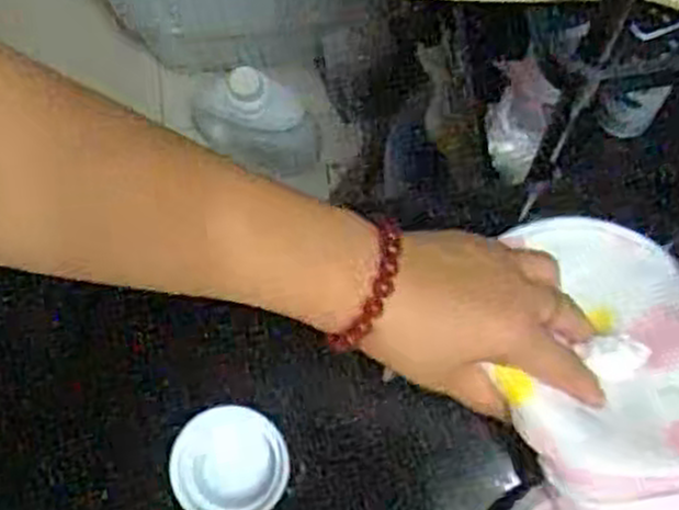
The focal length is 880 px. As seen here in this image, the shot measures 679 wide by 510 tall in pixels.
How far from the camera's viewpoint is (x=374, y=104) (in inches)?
40.44

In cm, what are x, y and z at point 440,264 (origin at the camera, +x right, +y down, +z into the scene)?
(4.7, 0.5, 40.5)

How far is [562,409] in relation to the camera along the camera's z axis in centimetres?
43.7

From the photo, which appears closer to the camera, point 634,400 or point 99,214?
point 99,214

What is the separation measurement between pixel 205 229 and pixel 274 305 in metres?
0.048

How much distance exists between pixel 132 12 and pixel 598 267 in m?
0.814

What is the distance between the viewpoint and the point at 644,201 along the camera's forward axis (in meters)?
0.612

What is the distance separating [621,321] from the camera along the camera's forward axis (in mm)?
484

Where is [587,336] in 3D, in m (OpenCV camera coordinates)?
(0.132, 0.043, 0.467)

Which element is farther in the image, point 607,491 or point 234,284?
point 607,491

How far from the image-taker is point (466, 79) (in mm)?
962

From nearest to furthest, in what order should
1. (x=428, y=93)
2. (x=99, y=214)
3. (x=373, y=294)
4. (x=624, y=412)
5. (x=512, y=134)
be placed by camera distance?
1. (x=99, y=214)
2. (x=373, y=294)
3. (x=624, y=412)
4. (x=512, y=134)
5. (x=428, y=93)

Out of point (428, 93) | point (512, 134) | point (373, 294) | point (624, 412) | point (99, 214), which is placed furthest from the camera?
point (428, 93)

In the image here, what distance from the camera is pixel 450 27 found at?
94.0 cm

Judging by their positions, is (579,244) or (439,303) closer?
(439,303)

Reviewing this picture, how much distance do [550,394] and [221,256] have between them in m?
0.182

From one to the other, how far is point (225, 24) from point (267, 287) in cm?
79.8

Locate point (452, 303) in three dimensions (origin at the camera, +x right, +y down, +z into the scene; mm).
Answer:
(52, 22, 406)

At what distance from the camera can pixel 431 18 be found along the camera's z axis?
37.12 inches

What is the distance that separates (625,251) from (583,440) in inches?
4.83

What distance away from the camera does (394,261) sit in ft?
1.313

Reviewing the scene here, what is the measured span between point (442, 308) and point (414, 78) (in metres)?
0.629

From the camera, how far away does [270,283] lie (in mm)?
380
